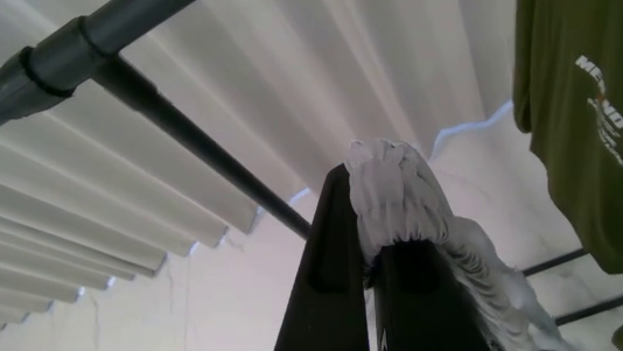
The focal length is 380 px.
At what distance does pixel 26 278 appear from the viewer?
166.4 cm

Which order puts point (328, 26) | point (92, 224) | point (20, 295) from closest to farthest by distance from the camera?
point (328, 26), point (92, 224), point (20, 295)

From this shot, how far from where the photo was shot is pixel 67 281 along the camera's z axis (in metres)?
1.72

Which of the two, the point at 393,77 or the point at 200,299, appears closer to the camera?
the point at 393,77

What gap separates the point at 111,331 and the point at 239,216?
0.81m

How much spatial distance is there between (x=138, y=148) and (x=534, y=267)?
121.3 centimetres

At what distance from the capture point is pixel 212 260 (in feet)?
5.28

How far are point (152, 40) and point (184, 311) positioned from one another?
1.10 m

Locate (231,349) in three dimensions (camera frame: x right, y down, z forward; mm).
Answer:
(-290, 633, 1367)

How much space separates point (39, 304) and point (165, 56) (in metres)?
1.68

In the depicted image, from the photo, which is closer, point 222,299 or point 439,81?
point 439,81

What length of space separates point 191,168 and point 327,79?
1.862 ft

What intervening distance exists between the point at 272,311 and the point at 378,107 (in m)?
0.81

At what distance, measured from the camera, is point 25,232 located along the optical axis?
134.8cm

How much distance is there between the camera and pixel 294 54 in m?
1.02

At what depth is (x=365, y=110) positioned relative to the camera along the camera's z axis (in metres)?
1.24

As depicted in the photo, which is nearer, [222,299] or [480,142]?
[480,142]

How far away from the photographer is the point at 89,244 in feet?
4.84

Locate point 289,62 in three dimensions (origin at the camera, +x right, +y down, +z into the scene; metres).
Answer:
(-0.058, -0.308, 1.043)

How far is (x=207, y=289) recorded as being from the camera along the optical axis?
154.8 centimetres

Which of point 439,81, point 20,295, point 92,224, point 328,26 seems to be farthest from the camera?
point 20,295

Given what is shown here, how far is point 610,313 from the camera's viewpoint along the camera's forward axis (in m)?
0.91

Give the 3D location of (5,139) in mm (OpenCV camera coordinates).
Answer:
(-822, -97, 1039)
